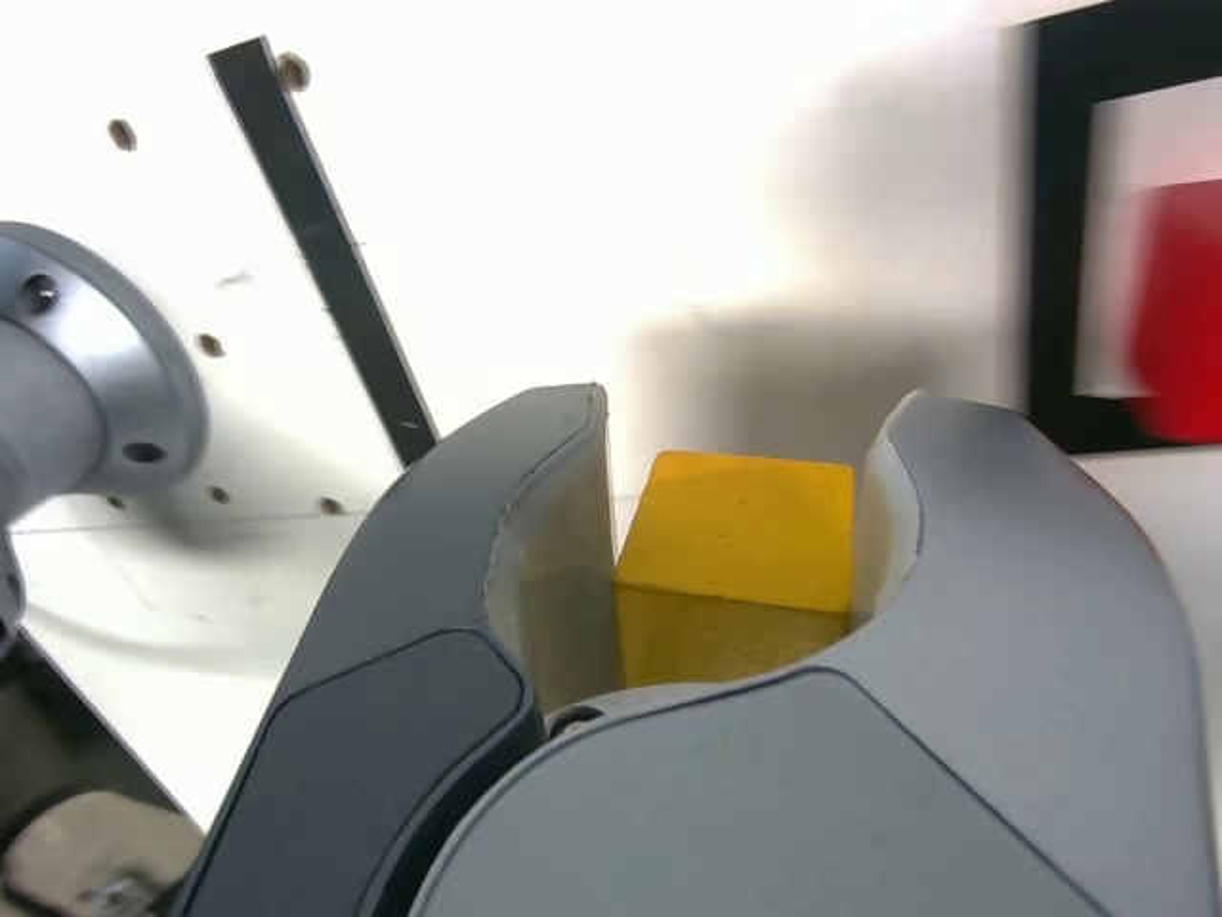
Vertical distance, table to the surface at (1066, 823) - 15 cm.
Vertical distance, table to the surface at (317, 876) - 17 cm.
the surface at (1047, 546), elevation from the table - 12 cm.
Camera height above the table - 19 cm.
